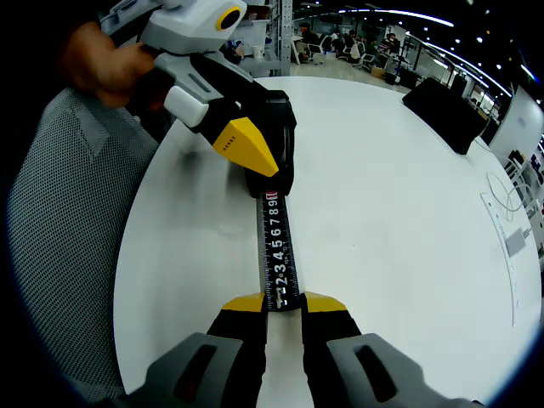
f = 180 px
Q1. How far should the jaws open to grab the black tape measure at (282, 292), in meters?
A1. I'd say 0.023 meters.

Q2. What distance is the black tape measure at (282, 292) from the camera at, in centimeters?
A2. Somewhere near 11.4 centimeters.

